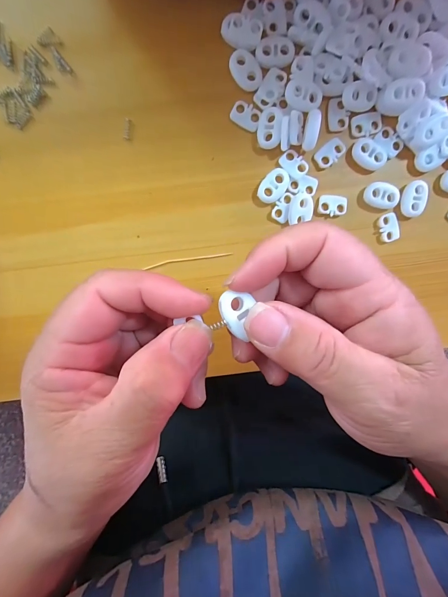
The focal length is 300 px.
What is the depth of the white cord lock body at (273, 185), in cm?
19.1
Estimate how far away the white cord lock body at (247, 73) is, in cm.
17.7
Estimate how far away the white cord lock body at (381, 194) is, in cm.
19.3
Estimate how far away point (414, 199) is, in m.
0.190
